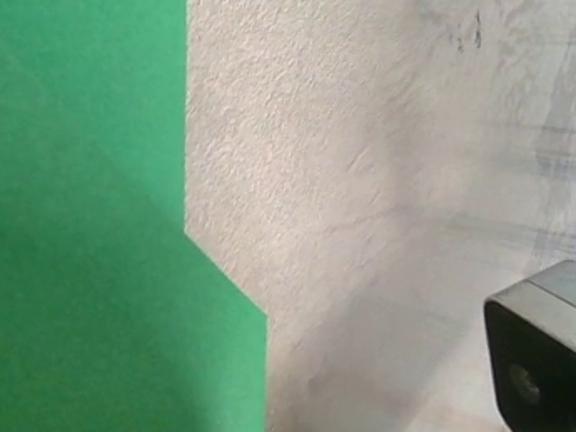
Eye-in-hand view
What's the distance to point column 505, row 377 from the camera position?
6 inches
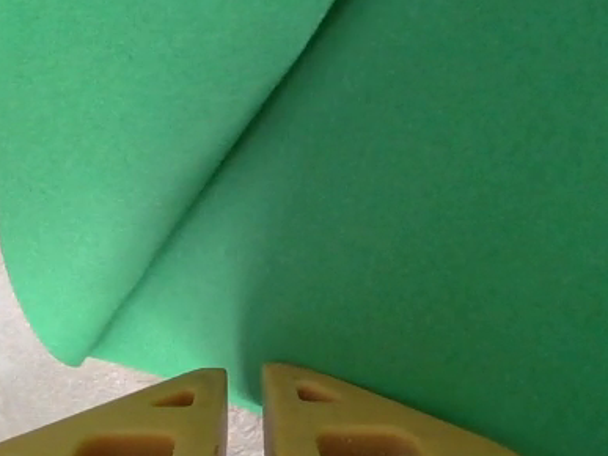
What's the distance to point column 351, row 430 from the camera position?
3 inches
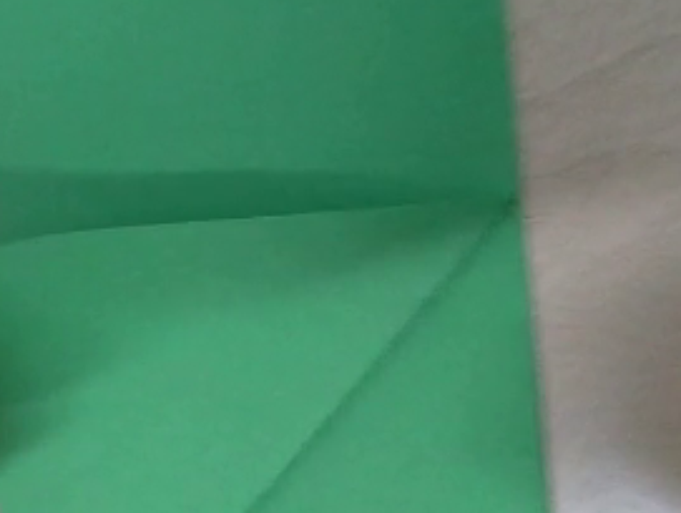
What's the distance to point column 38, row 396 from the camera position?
6 inches
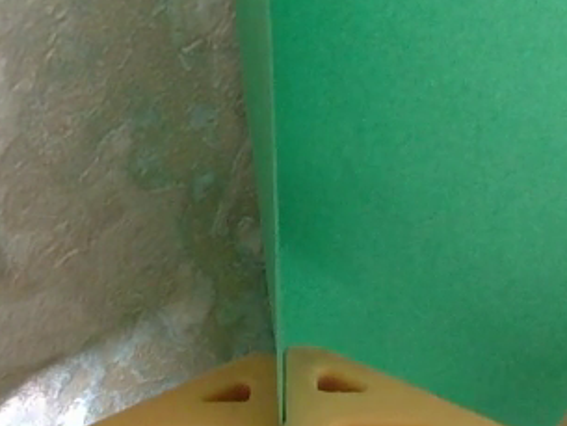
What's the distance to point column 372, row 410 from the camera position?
3 inches
